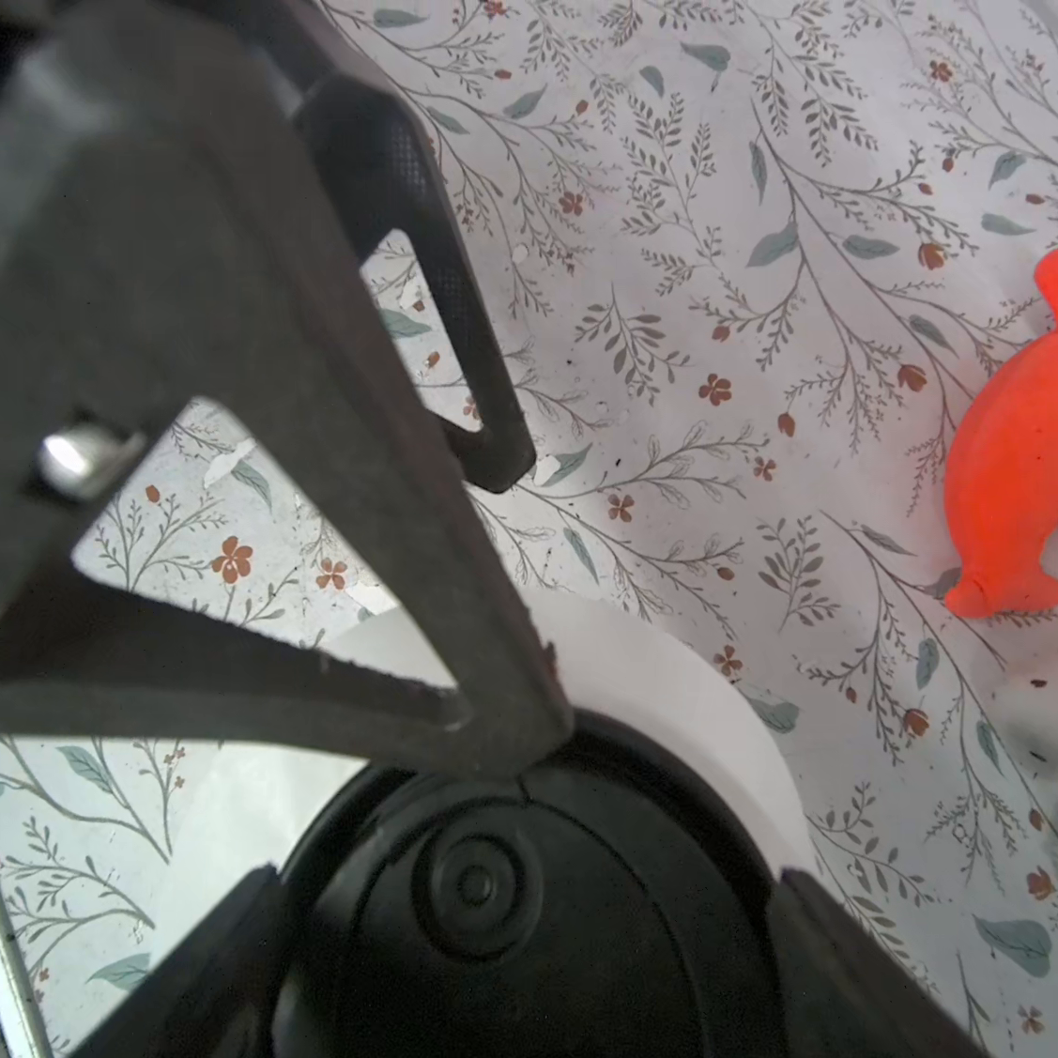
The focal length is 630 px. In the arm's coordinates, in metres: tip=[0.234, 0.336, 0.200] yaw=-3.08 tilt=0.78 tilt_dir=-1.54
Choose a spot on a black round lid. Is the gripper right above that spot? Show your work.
Black round lid: pixel (474, 887)
Where the gripper would land: (533, 912)
Gap right in the picture ≈ -0.009 m
Gap up in the picture ≈ 0.005 m
Picture right, in the arm's axes = (cos(yaw), sin(yaw)) = (cos(-3.08), sin(-3.08)) = (-0.998, -0.062)
Picture up, in the arm's axes = (-sin(yaw), cos(yaw)) = (0.062, -0.998)
Move = gap right × picture right + gap up × picture up = -0.009 × (-0.998, -0.062) + 0.005 × (0.062, -0.998) = (0.009, -0.004) m
New position = tip + move = (0.234, 0.336) + (0.009, -0.004) = (0.243, 0.332) m
Distance to move = √(0.009² + (-0.004)²) = 0.010 m
Lined up (within 0.02 m)? 0.010 < 0.02, so yes
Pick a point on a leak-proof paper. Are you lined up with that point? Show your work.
Leak-proof paper: pixel (658, 683)
Where the gripper would land: (533, 912)
Gap right in the picture ≈ 0.022 m
Gap up in the picture ≈ 0.033 m
Picture right, in the arm's axes = (cos(yaw), sin(yaw)) = (cos(-3.08), sin(-3.08)) = (-0.998, -0.062)
Picture up, in the arm's axes = (-sin(yaw), cos(yaw)) = (0.062, -0.998)
Move = gap right × picture right + gap up × picture up = 0.022 × (-0.998, -0.062) + 0.033 × (0.062, -0.998) = (-0.020, -0.034) m
New position = tip + move = (0.234, 0.336) + (-0.020, -0.034) = (0.214, 0.302) m
Distance to move = √((-0.020)² + (-0.034)²) = 0.039 m
Lined up (within 0.02 m)? 0.039 ≥ 0.02, so no
